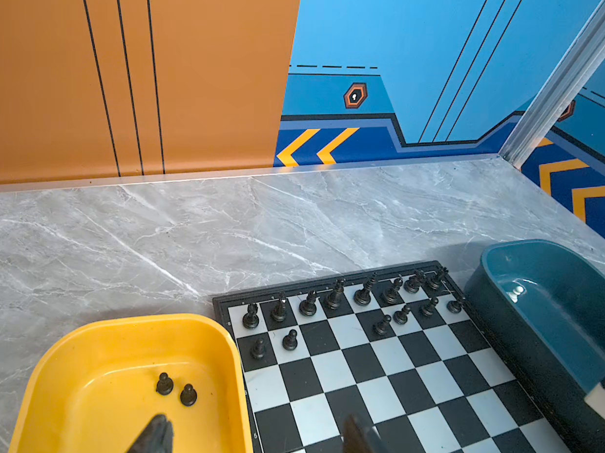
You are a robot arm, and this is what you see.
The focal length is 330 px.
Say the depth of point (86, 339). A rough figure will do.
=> 26 centimetres.
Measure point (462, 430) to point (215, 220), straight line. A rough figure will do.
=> 37 centimetres.
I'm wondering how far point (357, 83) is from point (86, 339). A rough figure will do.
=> 54 centimetres.
